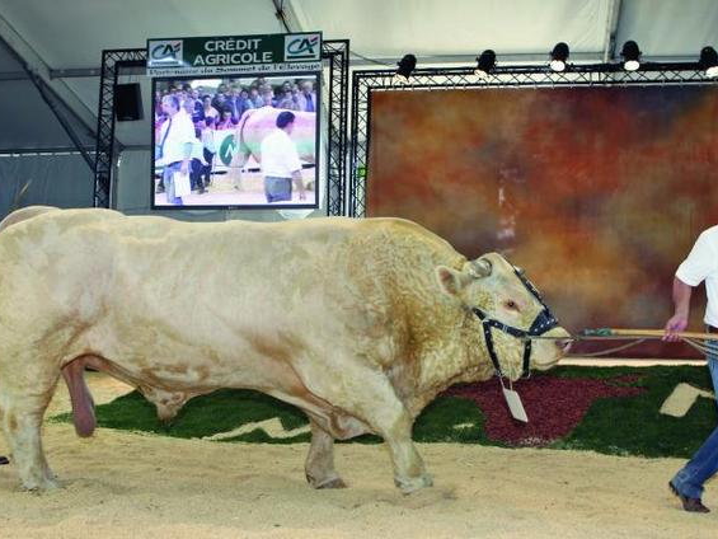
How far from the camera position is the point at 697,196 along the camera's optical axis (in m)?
9.61

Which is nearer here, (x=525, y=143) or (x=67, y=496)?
(x=67, y=496)

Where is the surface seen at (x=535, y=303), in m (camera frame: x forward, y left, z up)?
(4.23, -0.94, -0.18)

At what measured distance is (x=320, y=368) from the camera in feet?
13.5

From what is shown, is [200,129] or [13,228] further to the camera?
[200,129]

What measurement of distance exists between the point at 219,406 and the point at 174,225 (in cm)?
339

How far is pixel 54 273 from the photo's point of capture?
441cm

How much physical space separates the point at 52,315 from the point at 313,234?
58.0 inches

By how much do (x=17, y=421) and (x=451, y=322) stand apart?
2434 millimetres

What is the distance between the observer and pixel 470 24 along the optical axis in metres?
12.6

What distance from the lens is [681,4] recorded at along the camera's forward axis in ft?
38.4

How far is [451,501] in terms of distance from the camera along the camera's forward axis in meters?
4.19

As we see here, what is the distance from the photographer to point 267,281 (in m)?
4.26

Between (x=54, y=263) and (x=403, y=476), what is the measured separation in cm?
220

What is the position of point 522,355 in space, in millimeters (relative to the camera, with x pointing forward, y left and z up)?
(4189, -861, -451)

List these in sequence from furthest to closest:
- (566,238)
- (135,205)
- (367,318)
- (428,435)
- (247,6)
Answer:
(135,205), (247,6), (566,238), (428,435), (367,318)

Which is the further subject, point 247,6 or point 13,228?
point 247,6

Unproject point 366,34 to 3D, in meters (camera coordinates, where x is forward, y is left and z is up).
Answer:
(12.97, -0.12, 3.79)

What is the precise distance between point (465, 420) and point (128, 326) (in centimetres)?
366

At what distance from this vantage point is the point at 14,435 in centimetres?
445

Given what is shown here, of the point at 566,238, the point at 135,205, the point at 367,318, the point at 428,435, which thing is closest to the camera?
the point at 367,318

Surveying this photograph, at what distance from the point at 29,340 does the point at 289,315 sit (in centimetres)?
144

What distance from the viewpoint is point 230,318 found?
425 cm
